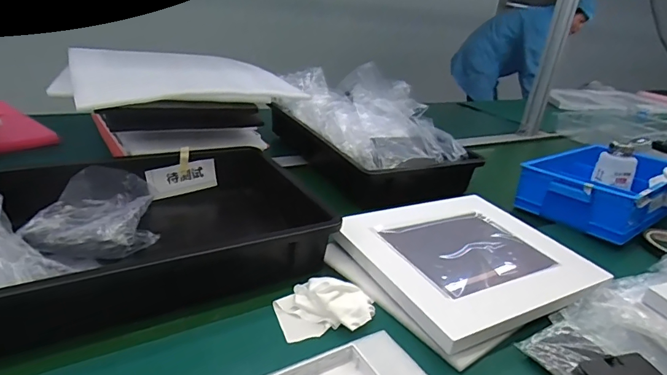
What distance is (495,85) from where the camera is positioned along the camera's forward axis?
241.4 cm

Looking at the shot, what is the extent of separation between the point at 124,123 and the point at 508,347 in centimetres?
64.2

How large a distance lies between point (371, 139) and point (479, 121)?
80.0cm

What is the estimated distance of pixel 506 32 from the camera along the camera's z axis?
7.262ft

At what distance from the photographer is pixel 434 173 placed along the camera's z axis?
76.3 cm

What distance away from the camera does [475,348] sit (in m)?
0.445

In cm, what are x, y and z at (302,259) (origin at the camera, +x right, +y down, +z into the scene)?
(-4.2, 9.6, 58.7)

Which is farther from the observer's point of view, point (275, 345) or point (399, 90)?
point (399, 90)

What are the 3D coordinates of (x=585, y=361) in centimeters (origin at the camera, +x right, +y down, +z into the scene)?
(25.6, 17.6, 44.6)

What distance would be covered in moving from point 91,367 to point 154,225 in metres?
0.317

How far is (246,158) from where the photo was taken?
700 millimetres

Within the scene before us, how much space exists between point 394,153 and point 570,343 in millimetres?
389

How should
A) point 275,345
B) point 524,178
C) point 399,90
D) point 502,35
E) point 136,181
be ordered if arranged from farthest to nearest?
point 502,35
point 399,90
point 524,178
point 136,181
point 275,345

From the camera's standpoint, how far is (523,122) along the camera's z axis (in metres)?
1.241

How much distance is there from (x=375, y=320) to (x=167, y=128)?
48.1cm

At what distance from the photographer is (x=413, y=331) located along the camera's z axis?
0.474 meters

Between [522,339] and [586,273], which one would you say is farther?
[586,273]

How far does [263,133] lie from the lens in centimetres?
102.0

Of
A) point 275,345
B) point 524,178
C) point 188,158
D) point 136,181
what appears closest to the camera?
point 275,345

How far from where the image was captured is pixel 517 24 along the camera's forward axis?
2.170m

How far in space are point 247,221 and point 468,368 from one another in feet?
1.337

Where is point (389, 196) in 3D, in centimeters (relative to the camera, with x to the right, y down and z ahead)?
(9.6, 1.5, 75.7)

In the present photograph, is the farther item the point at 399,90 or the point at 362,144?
the point at 399,90
